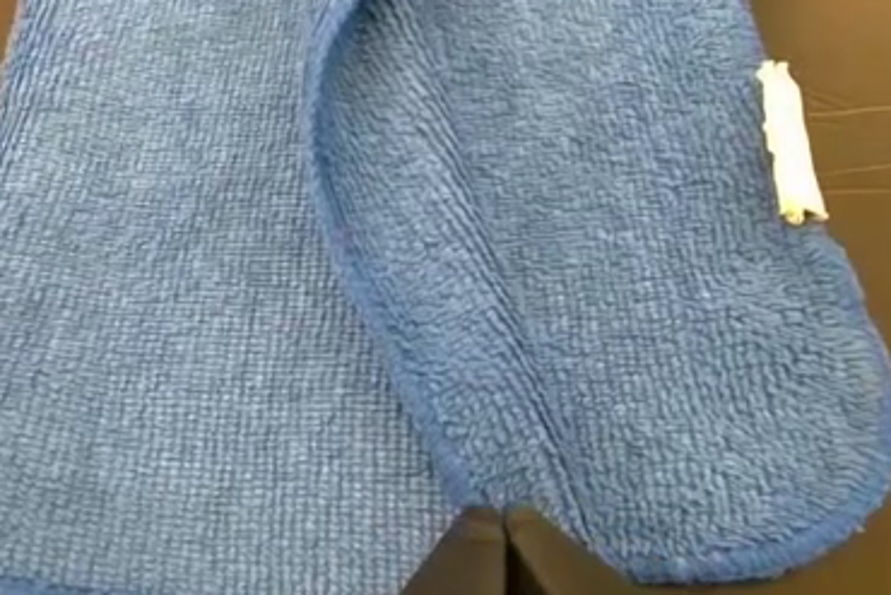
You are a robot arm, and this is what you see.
- How far would my fingertips travel in a straight line to get to the small white tag? Report lengths in centimeters.
- approximately 9.2 centimeters
